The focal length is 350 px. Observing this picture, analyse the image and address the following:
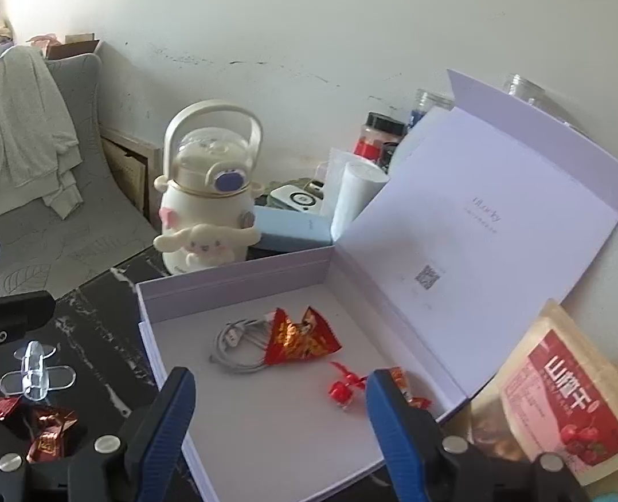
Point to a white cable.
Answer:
(235,342)

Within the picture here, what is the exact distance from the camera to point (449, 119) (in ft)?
1.196

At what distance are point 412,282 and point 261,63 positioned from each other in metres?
0.525

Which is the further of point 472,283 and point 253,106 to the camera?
point 253,106

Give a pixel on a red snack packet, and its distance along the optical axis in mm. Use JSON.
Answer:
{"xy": [298, 337], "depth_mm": 312}

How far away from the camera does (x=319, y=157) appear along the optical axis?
0.639 m

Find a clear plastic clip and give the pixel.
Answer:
[35,372]

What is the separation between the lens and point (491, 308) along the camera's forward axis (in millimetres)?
280

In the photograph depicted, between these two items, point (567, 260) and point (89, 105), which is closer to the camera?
point (567, 260)

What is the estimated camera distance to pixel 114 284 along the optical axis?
0.353 m

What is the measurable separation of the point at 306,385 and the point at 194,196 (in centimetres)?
20.3

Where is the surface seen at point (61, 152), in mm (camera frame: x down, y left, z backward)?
(-270, 624, -715)

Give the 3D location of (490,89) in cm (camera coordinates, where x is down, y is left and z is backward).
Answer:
(-16.3, -18.1, -29.0)

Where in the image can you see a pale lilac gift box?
(190,435)

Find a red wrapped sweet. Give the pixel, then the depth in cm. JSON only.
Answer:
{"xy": [344, 386], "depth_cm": 29.4}

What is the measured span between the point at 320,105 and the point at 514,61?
343mm

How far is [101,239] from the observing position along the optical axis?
79.9 centimetres

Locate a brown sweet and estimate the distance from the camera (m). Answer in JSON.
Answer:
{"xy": [49, 438], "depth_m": 0.188}

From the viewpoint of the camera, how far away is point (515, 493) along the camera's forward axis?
0.192 feet

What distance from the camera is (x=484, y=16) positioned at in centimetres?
38.8

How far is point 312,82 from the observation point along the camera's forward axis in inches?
23.01

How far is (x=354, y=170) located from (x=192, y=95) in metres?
0.527

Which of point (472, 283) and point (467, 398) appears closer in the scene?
point (467, 398)
